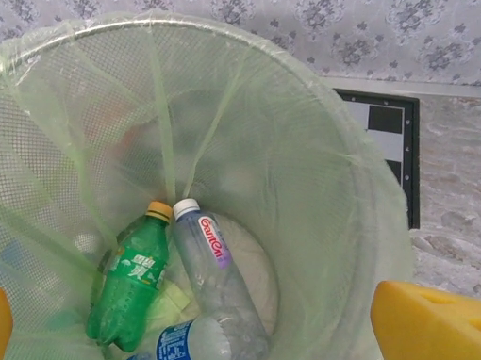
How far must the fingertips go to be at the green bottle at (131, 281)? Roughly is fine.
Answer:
31 centimetres
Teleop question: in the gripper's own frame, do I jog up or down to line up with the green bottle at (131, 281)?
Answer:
down
